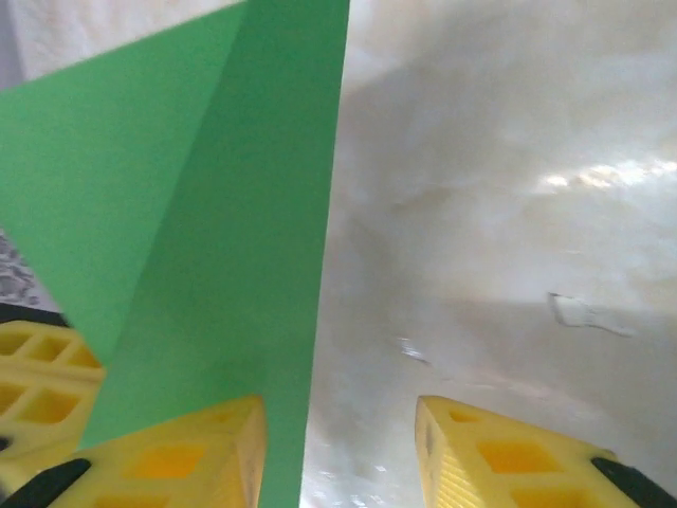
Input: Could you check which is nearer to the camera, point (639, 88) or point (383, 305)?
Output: point (639, 88)
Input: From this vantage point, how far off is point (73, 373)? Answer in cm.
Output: 10.9 centimeters
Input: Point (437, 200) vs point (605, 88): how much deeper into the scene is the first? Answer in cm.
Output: 3.3 centimeters
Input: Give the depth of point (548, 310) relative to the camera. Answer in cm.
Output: 9.7 centimeters
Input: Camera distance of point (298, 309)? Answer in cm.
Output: 9.3 centimeters
